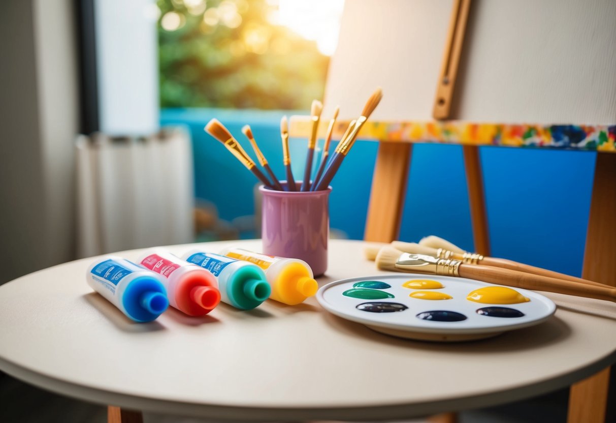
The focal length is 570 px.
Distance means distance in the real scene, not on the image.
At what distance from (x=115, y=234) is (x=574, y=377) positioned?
5.96ft

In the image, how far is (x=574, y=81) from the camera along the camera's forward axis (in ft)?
2.63

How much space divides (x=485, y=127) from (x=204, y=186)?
210cm

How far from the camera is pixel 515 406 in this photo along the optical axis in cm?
144

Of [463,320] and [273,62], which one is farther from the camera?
[273,62]

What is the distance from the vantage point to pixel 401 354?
17.8 inches

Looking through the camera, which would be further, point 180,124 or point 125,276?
point 180,124

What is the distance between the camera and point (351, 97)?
109cm

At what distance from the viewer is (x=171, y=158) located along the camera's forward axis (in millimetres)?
2125

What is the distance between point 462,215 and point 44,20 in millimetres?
1485

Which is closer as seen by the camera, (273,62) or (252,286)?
(252,286)

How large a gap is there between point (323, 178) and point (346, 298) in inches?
7.5

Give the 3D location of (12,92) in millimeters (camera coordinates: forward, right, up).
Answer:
(1866, -967, 389)

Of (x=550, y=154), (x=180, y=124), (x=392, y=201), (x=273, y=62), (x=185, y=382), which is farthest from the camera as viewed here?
(x=273, y=62)

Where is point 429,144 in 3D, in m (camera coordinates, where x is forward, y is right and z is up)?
(1.61, 0.34, 0.19)

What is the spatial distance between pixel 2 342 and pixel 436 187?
1311mm

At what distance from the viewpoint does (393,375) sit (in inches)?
16.2

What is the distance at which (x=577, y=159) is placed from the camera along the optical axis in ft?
4.31

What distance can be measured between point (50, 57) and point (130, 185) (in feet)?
1.64

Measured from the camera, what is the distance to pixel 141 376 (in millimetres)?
412

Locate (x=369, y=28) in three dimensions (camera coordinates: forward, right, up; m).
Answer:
(1.08, 0.12, 0.35)

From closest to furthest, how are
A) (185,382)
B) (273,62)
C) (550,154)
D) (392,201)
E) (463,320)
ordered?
(185,382), (463,320), (392,201), (550,154), (273,62)

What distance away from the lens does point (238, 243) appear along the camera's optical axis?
2.99 ft
